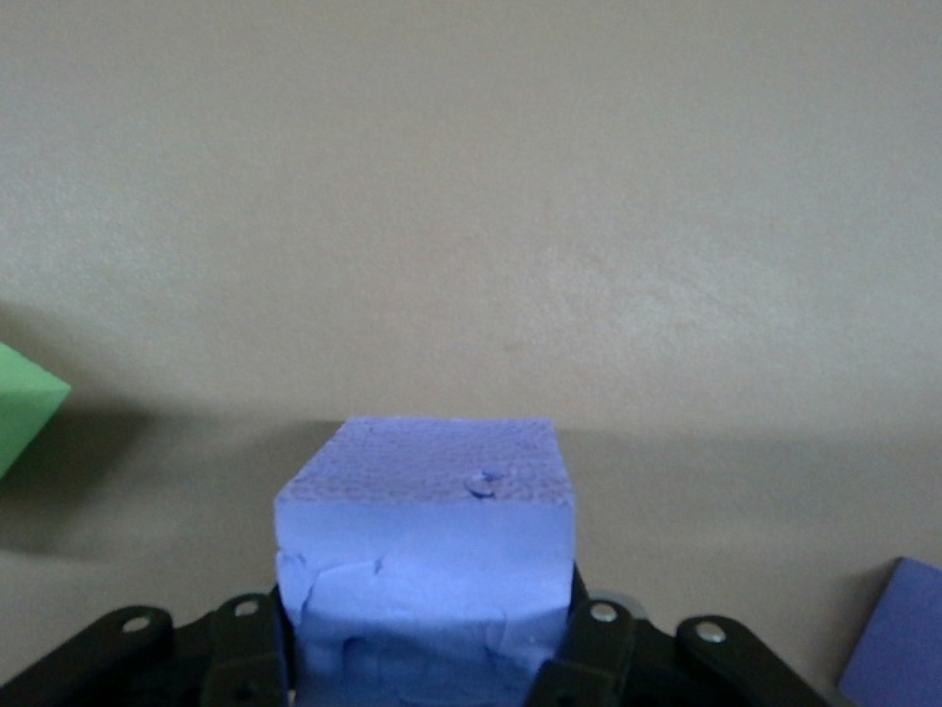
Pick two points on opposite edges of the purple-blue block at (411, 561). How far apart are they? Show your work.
True size: about 5.7 cm
Opposite edges: (277, 561), (573, 561)
Size in pixels = 573 - 277 = 296 px
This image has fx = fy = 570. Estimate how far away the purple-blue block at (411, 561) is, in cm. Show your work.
Depth = focal length * true size / size in pixels = 570 * 5.7 / 296 = 11.0 cm
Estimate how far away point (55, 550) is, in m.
0.184
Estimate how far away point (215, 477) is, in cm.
19.1
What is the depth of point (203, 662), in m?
0.104
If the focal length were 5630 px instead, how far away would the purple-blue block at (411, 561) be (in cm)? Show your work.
Depth = focal length * true size / size in pixels = 5630 * 5.7 / 296 = 108.4 cm
